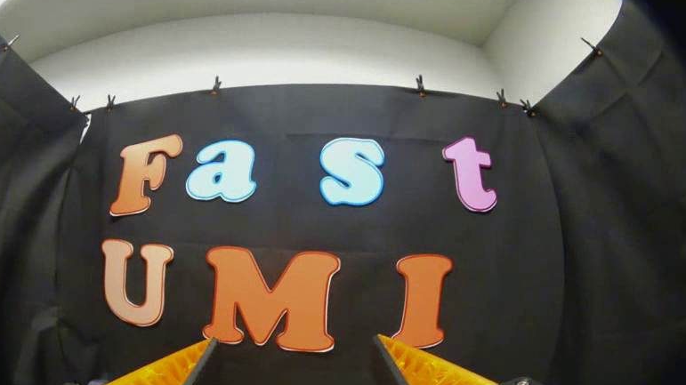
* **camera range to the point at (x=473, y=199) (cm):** 91.4
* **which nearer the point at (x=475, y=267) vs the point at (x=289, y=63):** point at (x=475, y=267)
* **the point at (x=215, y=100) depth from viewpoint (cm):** 108.6
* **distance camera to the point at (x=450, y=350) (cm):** 69.1
